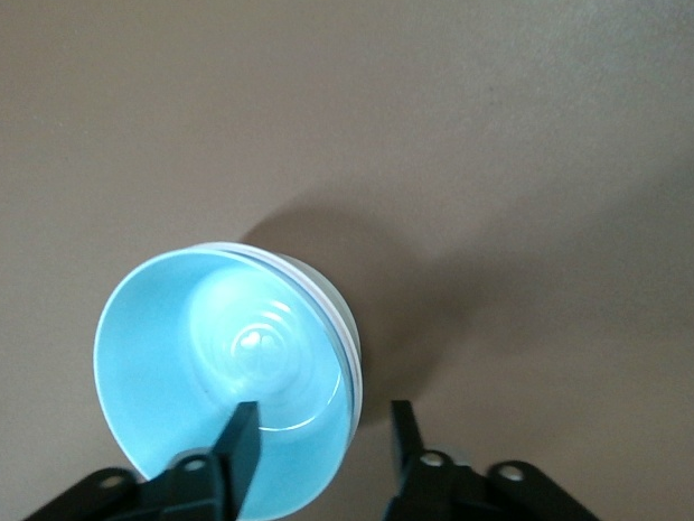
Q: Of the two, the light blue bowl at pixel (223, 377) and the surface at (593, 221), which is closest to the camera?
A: The surface at (593, 221).
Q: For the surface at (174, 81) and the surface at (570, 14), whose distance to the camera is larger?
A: The surface at (174, 81).
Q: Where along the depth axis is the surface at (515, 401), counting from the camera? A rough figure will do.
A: About 198 mm.
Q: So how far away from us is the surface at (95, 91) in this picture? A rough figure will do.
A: About 228 mm.
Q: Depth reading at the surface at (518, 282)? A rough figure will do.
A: About 190 mm.
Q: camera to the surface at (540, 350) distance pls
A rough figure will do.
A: About 192 mm.
